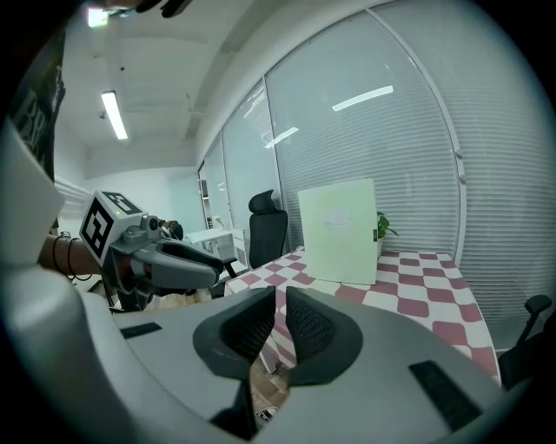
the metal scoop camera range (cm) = metal scoop not found
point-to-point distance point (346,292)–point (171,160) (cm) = 443.5
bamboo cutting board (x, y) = no bamboo cutting board in view
